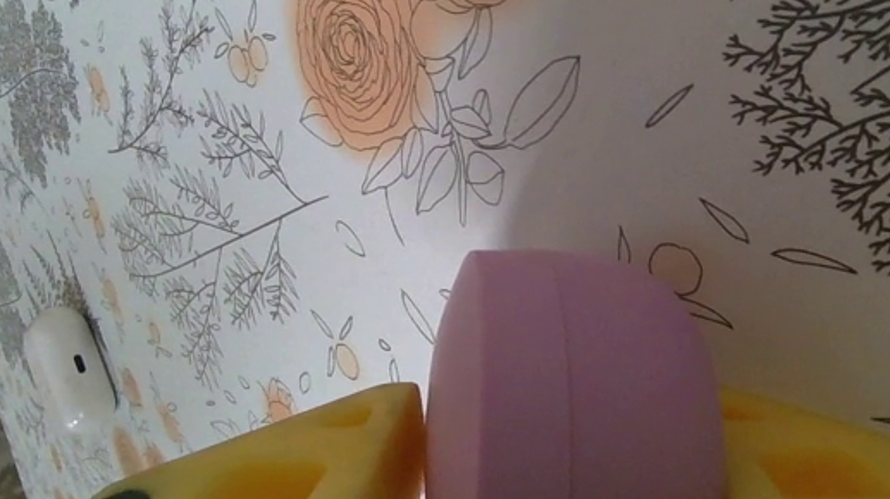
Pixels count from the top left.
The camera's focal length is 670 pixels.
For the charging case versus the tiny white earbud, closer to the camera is the charging case.
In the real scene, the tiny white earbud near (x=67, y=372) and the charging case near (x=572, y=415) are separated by 31.5 cm, point to point.
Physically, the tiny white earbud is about 6.0 cm in length.
